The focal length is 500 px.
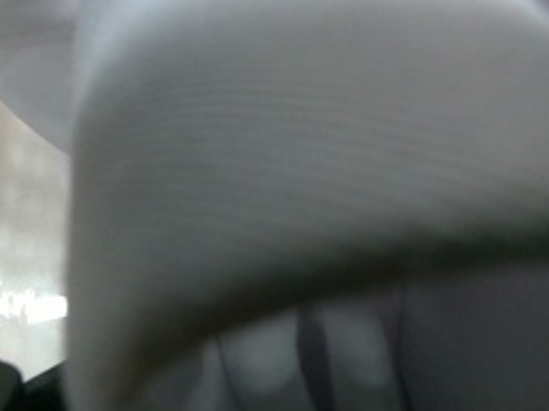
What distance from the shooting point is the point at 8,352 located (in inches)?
5.34

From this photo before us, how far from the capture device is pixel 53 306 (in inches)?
5.61

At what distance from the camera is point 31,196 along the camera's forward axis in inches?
6.06

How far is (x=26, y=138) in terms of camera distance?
0.16m

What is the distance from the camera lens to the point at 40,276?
0.476 ft

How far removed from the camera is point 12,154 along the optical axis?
0.515 feet

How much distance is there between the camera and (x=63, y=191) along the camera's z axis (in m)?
0.16

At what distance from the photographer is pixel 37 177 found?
15.7 centimetres

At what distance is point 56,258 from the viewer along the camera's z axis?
14.8cm
